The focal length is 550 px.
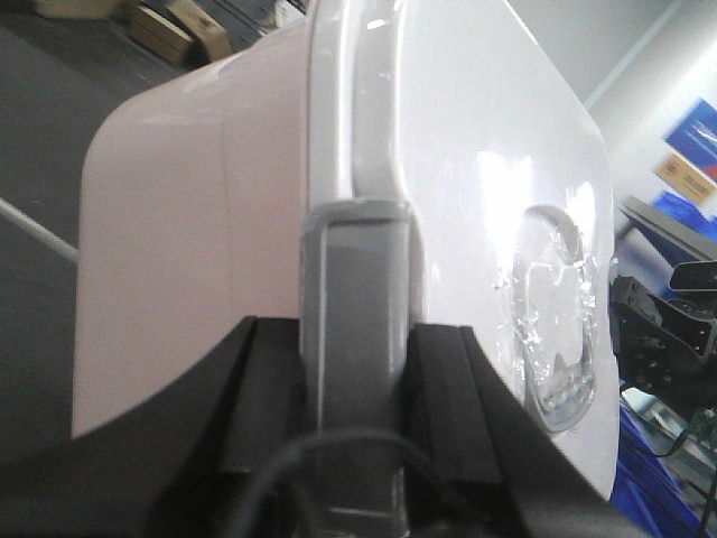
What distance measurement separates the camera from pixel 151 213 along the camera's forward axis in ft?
0.611

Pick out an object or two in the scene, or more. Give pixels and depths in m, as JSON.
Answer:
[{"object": "flat lid", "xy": [482, 135], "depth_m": 0.166}]

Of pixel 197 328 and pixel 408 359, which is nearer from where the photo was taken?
pixel 408 359

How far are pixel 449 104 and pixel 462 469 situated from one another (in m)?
0.102

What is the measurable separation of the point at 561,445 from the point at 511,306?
96 mm

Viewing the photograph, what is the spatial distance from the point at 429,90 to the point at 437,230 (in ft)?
0.119

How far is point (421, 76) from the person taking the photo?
13.5 cm

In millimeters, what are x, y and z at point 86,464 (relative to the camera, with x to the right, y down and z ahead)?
(-29, 25, 63)

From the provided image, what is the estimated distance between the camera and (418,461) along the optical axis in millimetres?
83

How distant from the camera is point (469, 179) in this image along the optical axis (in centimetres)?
15.9

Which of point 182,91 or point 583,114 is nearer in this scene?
point 182,91

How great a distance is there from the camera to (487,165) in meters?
0.171

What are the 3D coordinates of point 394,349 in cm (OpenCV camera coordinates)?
(0.9, 1.9, 9.8)

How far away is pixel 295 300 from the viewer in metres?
0.140

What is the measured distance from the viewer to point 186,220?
172 mm

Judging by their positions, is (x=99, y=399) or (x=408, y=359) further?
(x=99, y=399)

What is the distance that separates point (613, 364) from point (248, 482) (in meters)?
0.301

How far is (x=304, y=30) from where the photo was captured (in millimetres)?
137
